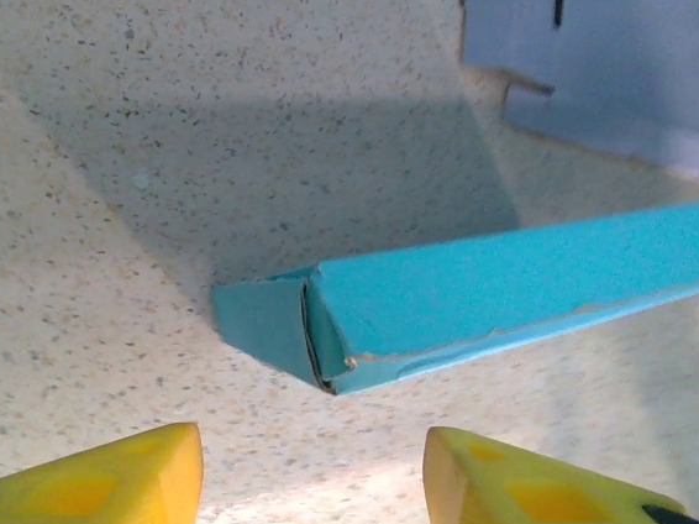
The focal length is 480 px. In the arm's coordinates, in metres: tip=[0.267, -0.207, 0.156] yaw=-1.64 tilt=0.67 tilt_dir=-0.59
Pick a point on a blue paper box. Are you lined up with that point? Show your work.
Blue paper box: at (353, 324)
Where the gripper would land, going straight down: (201, 373)
Offset right in the picture ~ 0.011 m
Offset up in the picture ~ 0.025 m
Picture right, in the arm's axes = (cos(yaw), sin(yaw)) = (cos(-1.64), sin(-1.64)) = (-0.069, -0.998)
Picture up, in the arm's axes = (-sin(yaw), cos(yaw)) = (0.998, -0.069)
Move = offset right * picture right + offset up * picture up = 0.011 * (-0.069, -0.998) + 0.025 * (0.998, -0.069) = (0.024, -0.013) m
New position = tip + move = (0.267, -0.207) + (0.024, -0.013) = (0.291, -0.220) m
Length of the move = sqrt(0.024**2 + (-0.013)**2) = 0.027 m
Lined up (within 0.02 m)? 0.027 >= 0.02, so no
